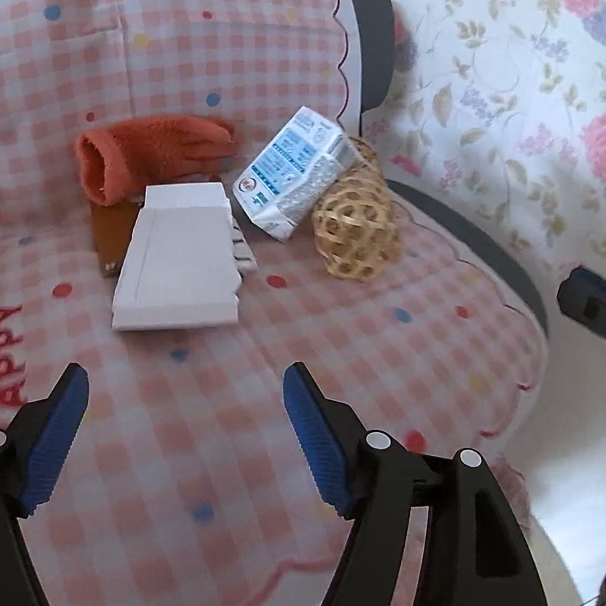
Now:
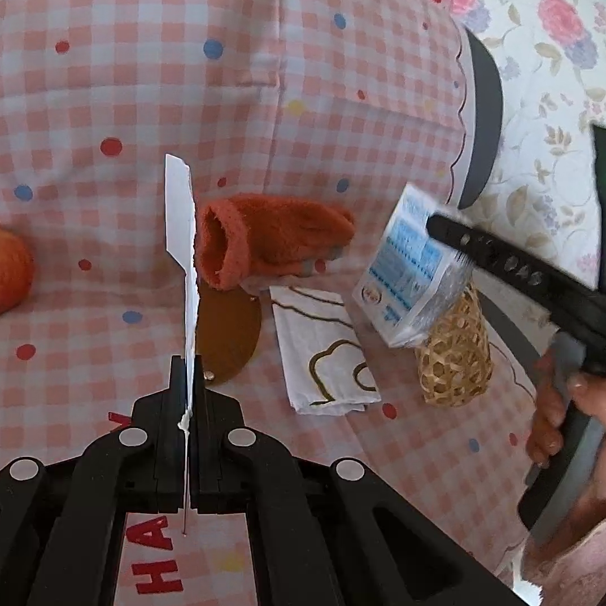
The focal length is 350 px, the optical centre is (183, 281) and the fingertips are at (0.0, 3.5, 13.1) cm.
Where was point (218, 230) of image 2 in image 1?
[94, 153]
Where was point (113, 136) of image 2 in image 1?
out of view
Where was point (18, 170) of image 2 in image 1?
out of view
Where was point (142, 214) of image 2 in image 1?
[26, 156]
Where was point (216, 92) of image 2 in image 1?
[62, 44]
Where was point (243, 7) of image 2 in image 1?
out of view
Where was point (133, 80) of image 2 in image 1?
out of view
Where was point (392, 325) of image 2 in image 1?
[259, 206]
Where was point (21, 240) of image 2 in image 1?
out of view
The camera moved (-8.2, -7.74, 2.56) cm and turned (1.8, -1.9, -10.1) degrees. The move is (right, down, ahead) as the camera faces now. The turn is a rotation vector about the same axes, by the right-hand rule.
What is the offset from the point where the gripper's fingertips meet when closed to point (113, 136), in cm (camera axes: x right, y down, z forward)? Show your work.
In image 1: out of view, so can't triangulate
Estimated depth ≈ 22.4 cm
Right of the camera ≈ -4.9 cm
Down from the camera ≈ -10.1 cm
Offset = (right, down, depth) - fingertips = (-4.9, -10.1, 22.4) - (0.0, 3.5, 13.1) = (-4.9, -13.6, 9.3) cm
Between the fingers? no
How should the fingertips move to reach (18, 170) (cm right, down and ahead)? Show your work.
In image 1: out of view, so can't triangulate
Estimated depth ≈ 22.8 cm
Right of the camera ≈ -12.2 cm
Down from the camera ≈ -8.2 cm
Offset = (right, down, depth) - fingertips = (-12.2, -8.2, 22.8) - (0.0, 3.5, 13.1) = (-12.2, -11.7, 9.7) cm
Between the fingers? no
